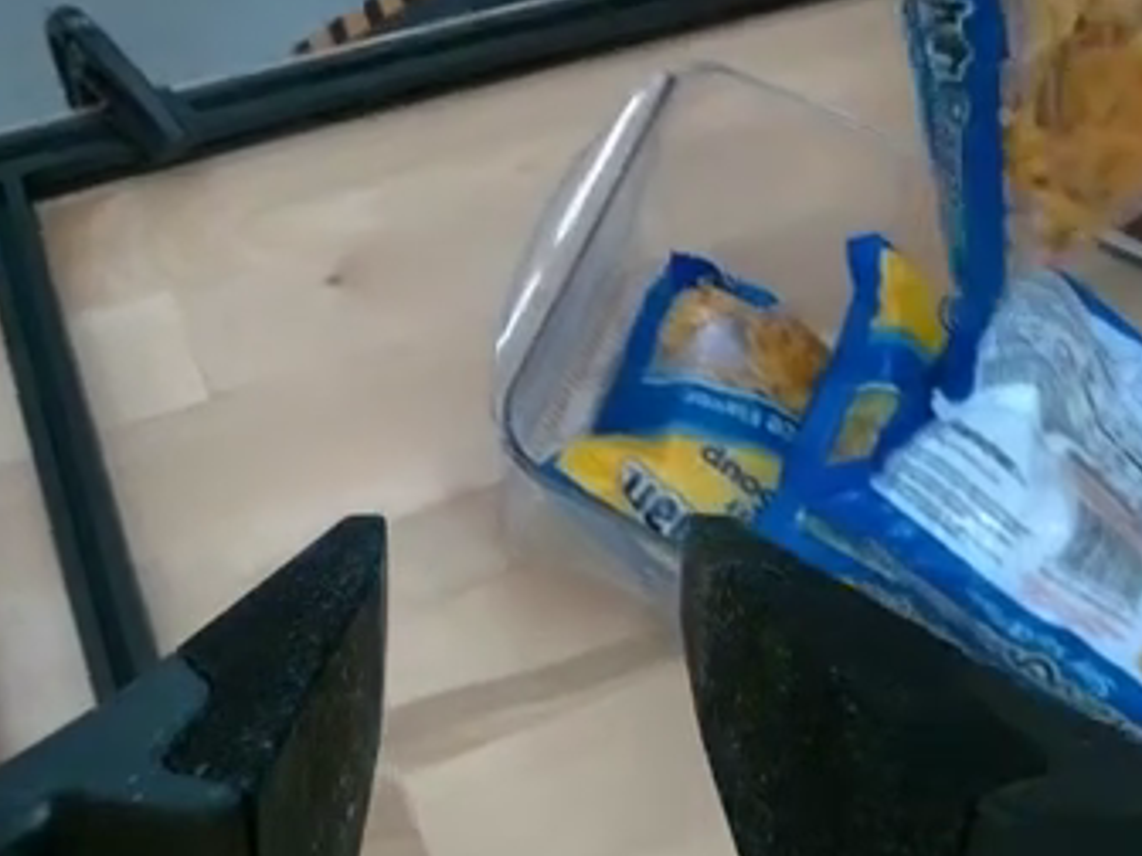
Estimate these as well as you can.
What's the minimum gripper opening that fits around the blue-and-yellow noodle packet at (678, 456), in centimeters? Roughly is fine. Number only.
6

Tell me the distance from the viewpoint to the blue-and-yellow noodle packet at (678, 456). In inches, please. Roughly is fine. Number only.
13

